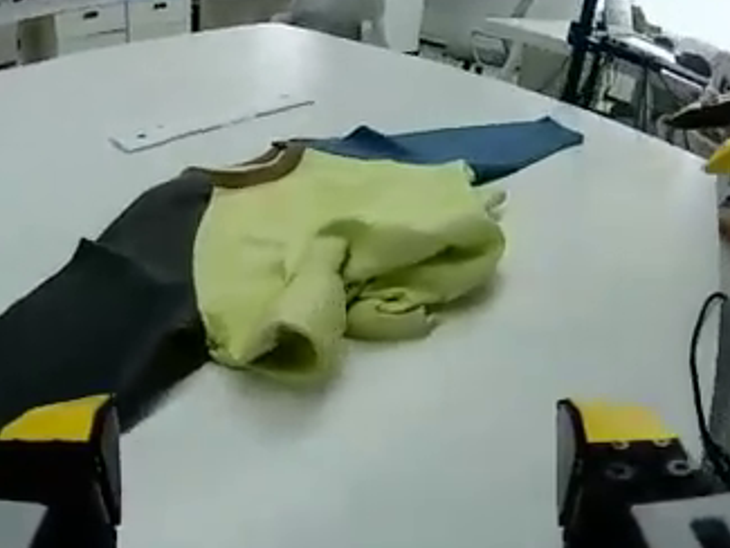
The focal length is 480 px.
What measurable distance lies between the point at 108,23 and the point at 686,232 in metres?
2.45

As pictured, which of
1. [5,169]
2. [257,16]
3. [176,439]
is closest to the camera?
[176,439]

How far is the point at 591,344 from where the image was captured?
0.993 ft

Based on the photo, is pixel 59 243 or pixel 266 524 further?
pixel 59 243

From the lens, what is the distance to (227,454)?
0.21 meters

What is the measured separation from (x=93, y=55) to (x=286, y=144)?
0.67m

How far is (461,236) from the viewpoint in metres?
0.31

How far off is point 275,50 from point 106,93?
41.1cm

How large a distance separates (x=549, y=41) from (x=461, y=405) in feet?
7.27

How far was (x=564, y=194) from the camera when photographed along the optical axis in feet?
1.60

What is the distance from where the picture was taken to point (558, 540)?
0.623ft

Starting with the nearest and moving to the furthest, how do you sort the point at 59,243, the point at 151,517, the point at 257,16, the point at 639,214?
the point at 151,517, the point at 59,243, the point at 639,214, the point at 257,16

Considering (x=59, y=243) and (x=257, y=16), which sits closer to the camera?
(x=59, y=243)

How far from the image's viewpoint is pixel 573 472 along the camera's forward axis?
87 millimetres

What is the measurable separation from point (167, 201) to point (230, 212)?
0.182 ft

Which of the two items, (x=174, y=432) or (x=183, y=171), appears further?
(x=183, y=171)

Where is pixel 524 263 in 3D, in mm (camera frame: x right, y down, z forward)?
(130, -6, 373)

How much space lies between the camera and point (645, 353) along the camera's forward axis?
0.30 meters

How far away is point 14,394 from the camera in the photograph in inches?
8.02

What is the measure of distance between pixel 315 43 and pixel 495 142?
2.018 feet

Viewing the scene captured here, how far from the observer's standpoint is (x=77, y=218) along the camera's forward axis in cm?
34.5

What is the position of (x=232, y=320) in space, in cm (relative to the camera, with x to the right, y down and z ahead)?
(-7.5, 2.7, 26.4)

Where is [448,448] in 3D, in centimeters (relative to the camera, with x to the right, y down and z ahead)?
(4.3, 9.1, 23.2)
